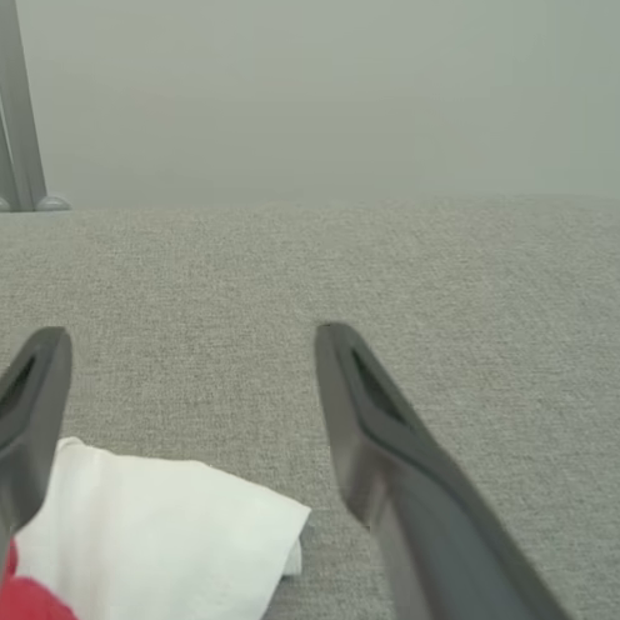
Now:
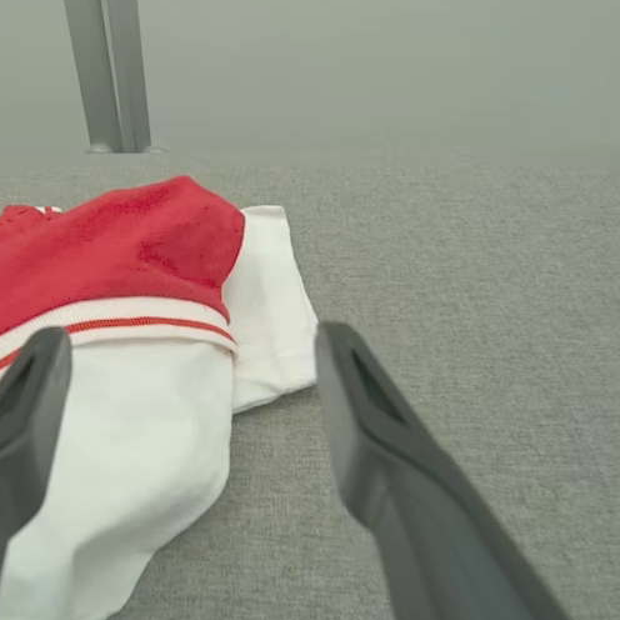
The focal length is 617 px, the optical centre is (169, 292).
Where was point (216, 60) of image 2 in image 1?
[108, 111]
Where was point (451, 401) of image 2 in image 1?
[307, 485]
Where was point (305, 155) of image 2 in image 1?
[182, 213]
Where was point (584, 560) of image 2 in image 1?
out of view
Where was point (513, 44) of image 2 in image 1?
[391, 94]
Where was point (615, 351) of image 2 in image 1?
[471, 417]
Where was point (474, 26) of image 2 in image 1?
[353, 78]
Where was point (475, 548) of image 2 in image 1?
on the gripper
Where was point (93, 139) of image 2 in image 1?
out of view
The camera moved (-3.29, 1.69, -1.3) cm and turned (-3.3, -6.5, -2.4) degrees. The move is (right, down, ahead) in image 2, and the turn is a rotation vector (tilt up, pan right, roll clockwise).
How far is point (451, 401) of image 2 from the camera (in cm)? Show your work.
Same point in image 1: (307, 485)
Lens distortion: small
Corrected for the turn = (307, 485) rotated by (3.3, 6.5, 2.4) degrees = (372, 459)
Parallax in x = 372 - 451 = -79 px
Pixels from centre = 372 - 169 = 203 px
Depth = (focal length * move right - pixels from centre * move ahead) / parallax = (617 * (-3.29) - 203 * (-1.3)) / (-79) = (-2029.93 - (-263.9)) / (-79) = -1766.03 / (-79) = 22.4 cm
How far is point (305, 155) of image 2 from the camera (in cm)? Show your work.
Same point in image 1: (182, 213)
Lens distortion: small
Corrected for the turn = (182, 213) rotated by (3.3, 6.5, 2.4) degrees = (257, 178)
Parallax in x = 257 - 305 = -48 px
Pixels from centre = 257 - 169 = 88 px
Depth = (focal length * move right - pixels from centre * move ahead) / parallax = (617 * (-3.29) - 88 * (-1.3)) / (-48) = (-2029.93 - (-114.4)) / (-48) = -1915.53 / (-48) = 39.9 cm
